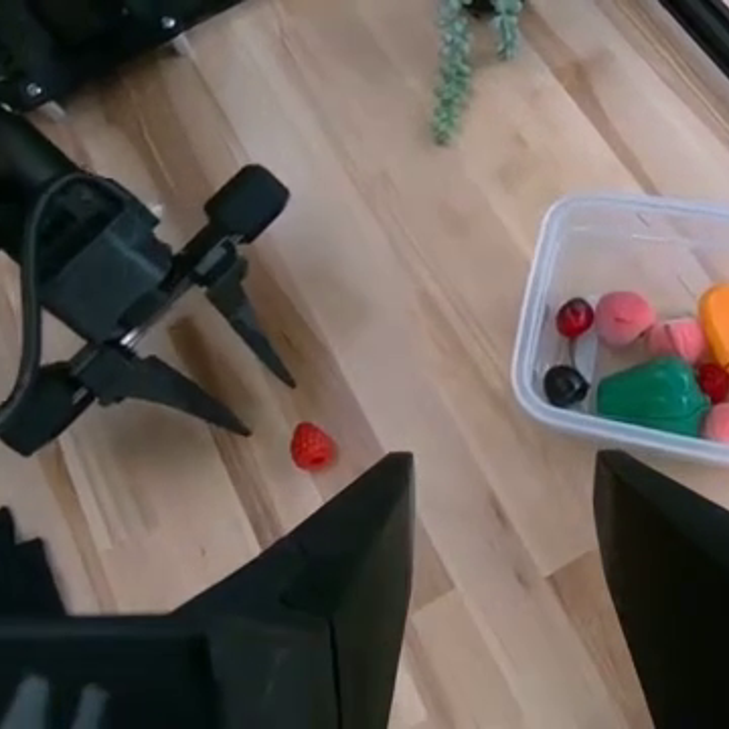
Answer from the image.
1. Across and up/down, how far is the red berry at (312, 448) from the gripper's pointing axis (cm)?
8.9 left, 11.8 down
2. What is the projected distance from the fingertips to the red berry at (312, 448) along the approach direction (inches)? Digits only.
9.3
